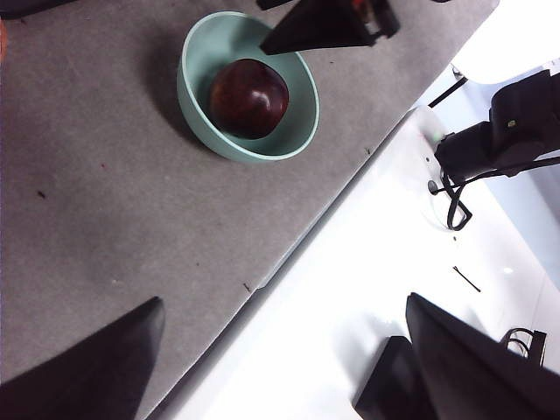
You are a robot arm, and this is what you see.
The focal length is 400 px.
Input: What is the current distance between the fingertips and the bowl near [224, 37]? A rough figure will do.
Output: around 11 in
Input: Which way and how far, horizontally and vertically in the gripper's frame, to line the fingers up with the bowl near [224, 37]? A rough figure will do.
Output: 2 in to the left, 4 in up
